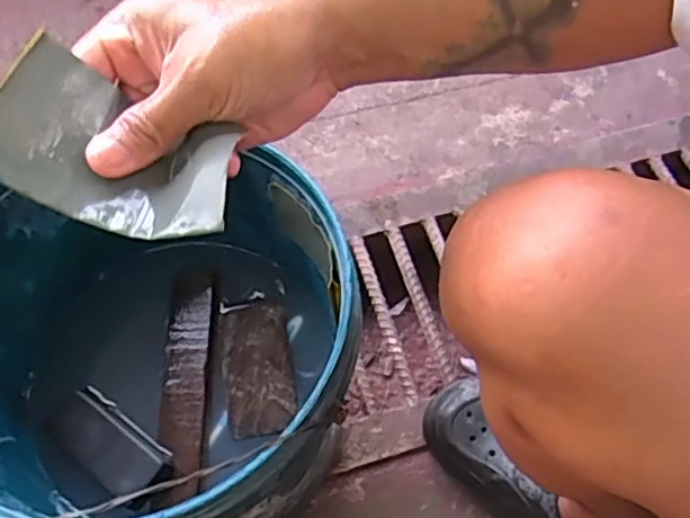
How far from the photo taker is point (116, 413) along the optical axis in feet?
1.954

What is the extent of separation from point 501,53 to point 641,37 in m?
0.077

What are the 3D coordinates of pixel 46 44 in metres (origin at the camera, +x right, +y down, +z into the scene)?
(-0.131, -0.095, 0.305)

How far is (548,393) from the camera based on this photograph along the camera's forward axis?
33.6cm

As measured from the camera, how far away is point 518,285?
0.316 m

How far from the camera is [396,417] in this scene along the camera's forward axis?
2.454 feet

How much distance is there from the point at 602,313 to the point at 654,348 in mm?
30

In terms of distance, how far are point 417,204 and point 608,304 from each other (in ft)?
1.940

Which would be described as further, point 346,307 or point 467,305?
point 346,307

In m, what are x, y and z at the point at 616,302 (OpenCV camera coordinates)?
(0.125, 0.020, 0.304)

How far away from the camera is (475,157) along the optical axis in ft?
3.066

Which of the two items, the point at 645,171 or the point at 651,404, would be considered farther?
the point at 645,171

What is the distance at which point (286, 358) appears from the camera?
0.632 metres

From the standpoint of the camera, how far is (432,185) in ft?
2.949

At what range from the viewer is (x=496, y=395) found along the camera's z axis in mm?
382

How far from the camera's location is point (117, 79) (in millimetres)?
327

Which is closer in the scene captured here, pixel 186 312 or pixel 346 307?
pixel 346 307

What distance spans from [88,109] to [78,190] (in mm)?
43

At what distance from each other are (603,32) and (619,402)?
192 millimetres

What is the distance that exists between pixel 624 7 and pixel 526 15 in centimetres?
4.9

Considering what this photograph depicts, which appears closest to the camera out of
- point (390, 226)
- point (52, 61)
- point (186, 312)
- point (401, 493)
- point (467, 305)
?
point (52, 61)

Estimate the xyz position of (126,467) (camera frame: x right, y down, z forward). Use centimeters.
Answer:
(-18.0, 17.2, 56.6)

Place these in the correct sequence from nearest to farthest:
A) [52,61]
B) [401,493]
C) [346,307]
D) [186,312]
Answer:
[52,61] < [346,307] < [186,312] < [401,493]
